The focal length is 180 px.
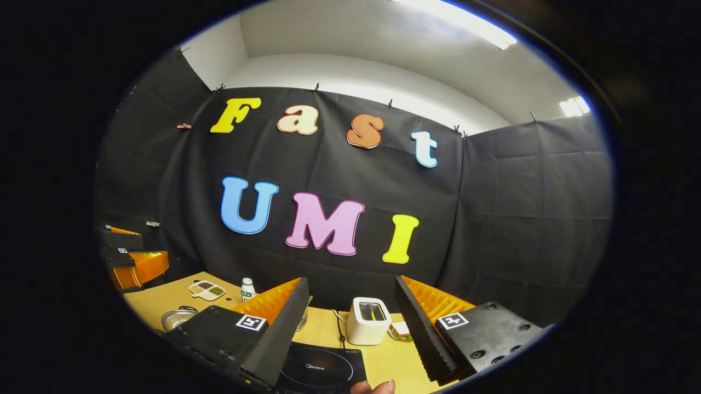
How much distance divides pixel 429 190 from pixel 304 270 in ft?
2.927

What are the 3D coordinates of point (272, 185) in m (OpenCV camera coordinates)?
(-0.427, -0.099, 0.886)

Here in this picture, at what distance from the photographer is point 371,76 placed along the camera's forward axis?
129.8cm

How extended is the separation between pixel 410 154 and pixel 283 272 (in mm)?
1078

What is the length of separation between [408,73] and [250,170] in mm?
2077

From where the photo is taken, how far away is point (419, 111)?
48.86 inches

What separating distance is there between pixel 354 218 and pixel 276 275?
0.559 metres

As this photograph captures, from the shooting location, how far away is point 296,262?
0.845m

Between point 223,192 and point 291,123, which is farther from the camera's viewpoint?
point 291,123

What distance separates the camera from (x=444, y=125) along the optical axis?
1.141m

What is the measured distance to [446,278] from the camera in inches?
35.02

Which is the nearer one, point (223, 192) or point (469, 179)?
point (223, 192)

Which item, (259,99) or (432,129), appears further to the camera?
(432,129)

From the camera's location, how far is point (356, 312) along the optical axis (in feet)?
1.637

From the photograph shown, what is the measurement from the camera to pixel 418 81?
1496 millimetres

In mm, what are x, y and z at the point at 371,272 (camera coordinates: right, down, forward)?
(111, 437, 882)

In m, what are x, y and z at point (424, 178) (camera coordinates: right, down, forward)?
(0.453, -0.166, 1.013)

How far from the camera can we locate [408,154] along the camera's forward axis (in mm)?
1023

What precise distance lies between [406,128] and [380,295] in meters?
1.204

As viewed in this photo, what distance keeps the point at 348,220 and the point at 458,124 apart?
1.322 m

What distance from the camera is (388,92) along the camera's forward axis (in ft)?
4.389
